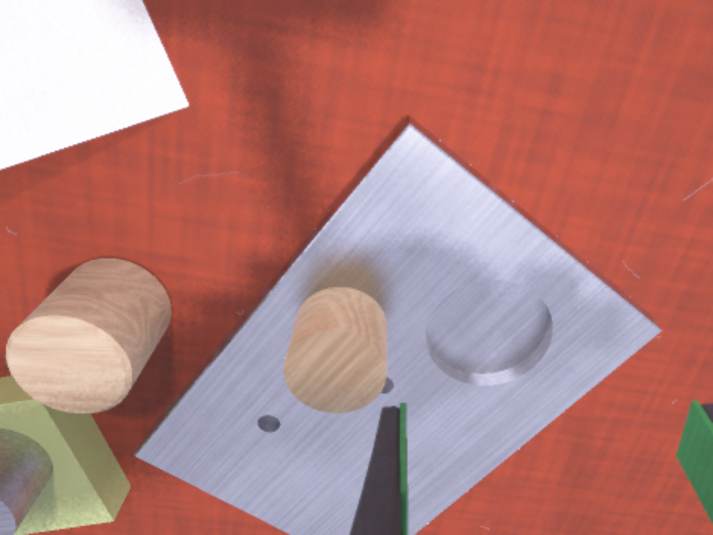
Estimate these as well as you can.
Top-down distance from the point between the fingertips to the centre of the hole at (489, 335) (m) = 0.02 m
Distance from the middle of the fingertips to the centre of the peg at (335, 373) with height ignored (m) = 0.05 m
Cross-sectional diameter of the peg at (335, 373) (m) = 0.03 m
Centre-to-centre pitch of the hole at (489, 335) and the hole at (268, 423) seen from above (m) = 0.08 m
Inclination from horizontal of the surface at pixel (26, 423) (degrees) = 0°
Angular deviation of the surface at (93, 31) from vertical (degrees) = 75°
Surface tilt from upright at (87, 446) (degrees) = 0°
